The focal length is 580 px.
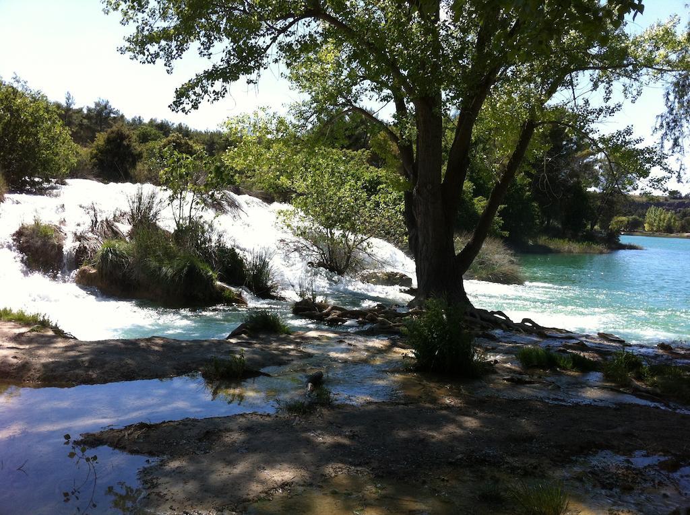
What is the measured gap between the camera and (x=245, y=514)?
3.68 m

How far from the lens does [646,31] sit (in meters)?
13.7

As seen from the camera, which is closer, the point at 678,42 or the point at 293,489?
the point at 293,489

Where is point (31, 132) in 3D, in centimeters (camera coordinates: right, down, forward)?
(-1058, -423, 1945)

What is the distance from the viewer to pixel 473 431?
17.8 ft

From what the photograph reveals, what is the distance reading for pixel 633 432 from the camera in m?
5.62

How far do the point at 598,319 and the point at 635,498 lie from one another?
14.5m

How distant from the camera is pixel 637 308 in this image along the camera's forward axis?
20062mm

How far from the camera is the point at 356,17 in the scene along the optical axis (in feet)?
39.0

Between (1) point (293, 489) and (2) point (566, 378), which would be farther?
(2) point (566, 378)

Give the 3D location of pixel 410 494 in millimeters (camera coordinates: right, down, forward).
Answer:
(461, 1665, 4047)

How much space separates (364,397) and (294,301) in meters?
9.15

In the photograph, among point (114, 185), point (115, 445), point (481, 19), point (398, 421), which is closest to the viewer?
point (115, 445)

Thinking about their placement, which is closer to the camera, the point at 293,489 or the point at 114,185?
the point at 293,489

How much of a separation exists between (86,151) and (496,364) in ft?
85.6

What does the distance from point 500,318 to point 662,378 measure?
5443 millimetres

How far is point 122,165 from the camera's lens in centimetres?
2970

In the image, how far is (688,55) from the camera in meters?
13.2

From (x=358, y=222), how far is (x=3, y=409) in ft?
49.0

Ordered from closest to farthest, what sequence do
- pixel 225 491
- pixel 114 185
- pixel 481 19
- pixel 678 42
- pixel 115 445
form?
pixel 225 491, pixel 115 445, pixel 481 19, pixel 678 42, pixel 114 185

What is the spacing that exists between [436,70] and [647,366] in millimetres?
6410

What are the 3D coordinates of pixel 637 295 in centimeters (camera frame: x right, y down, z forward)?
(1195, 157, 2353)

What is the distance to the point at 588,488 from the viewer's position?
424 centimetres
